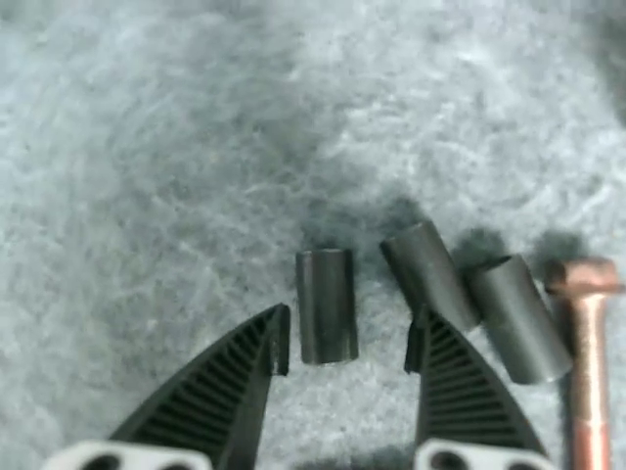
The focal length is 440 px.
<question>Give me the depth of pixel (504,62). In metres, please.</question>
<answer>0.139 m from the camera.</answer>
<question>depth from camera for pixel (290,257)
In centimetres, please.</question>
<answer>Approximately 14.3 cm.</answer>
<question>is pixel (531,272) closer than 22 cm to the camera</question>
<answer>Yep.</answer>
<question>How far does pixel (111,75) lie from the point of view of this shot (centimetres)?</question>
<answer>15.3 cm.</answer>
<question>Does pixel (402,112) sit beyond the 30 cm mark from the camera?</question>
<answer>Nope.</answer>
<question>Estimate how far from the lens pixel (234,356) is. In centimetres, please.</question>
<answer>It's roughly 10.2 cm from the lens.</answer>
